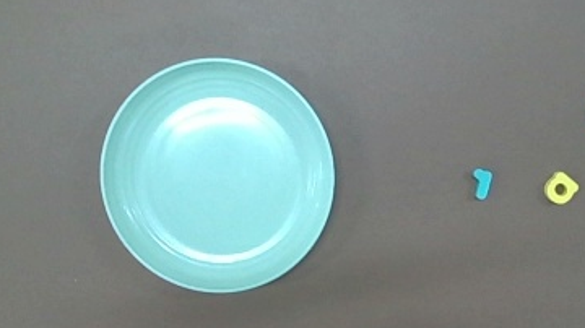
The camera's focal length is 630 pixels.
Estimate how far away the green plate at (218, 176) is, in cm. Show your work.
Physical size ~ 19.8 cm
Edges: (217, 59), (217, 293)
Size in the image = 293 - 59 = 234 px
Depth = focal length * physical size / size in the image = 630 * 19.8 / 234 = 53.3 cm
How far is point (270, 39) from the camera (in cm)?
53.8
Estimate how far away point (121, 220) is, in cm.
54.1
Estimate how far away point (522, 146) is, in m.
0.556
